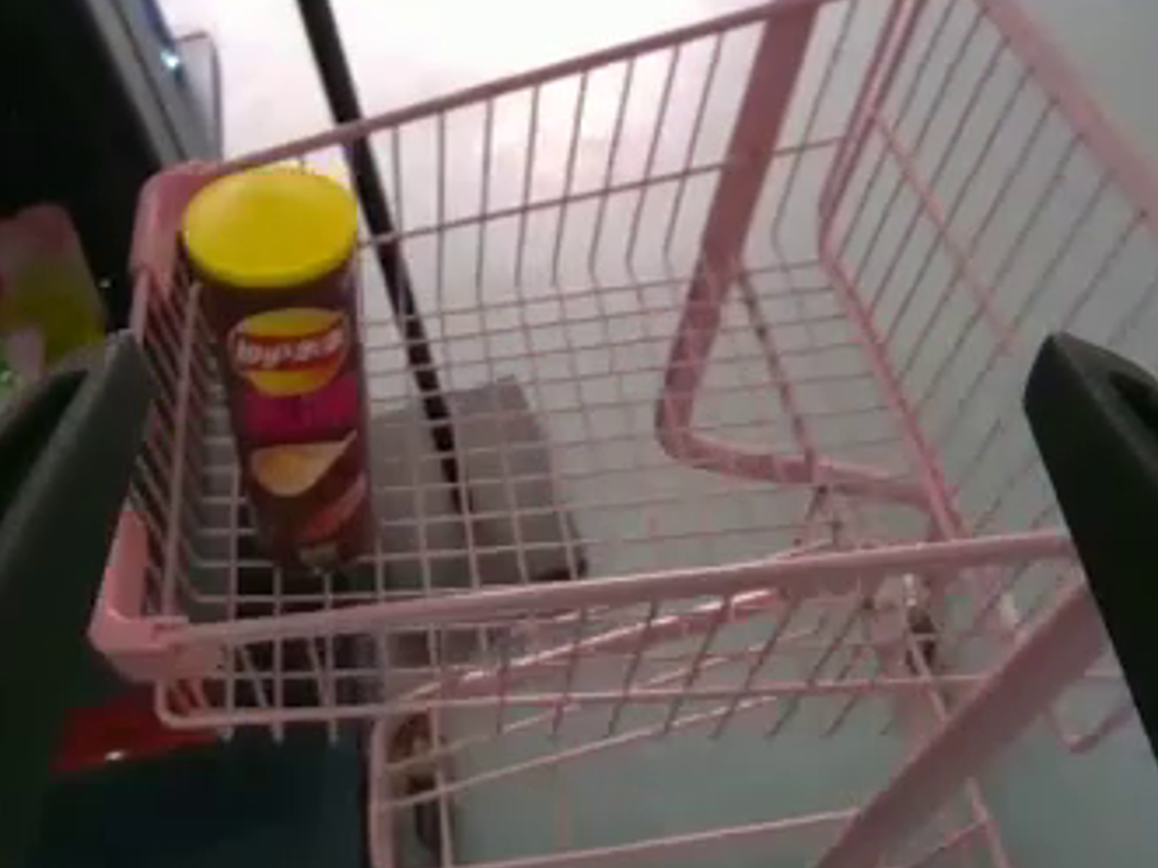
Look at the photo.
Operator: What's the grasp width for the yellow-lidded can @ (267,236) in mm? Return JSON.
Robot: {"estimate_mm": 57}
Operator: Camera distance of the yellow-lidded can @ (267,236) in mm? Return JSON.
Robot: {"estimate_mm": 453}
